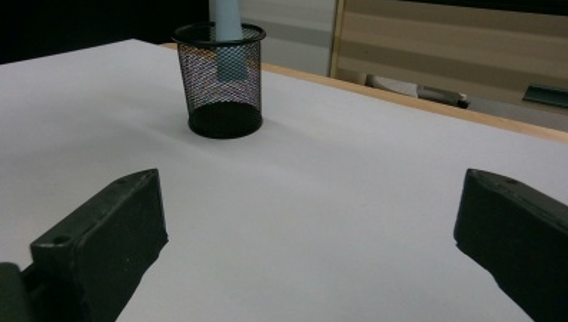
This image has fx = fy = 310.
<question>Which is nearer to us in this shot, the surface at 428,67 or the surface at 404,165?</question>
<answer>The surface at 404,165</answer>
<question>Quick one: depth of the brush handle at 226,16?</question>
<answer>298 mm</answer>
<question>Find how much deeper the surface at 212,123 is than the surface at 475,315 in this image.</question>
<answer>143 mm</answer>
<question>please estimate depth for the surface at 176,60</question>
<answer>542 mm</answer>
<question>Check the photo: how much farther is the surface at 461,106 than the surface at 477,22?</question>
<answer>797 mm</answer>
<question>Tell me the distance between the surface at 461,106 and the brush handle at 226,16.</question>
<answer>2033 mm</answer>
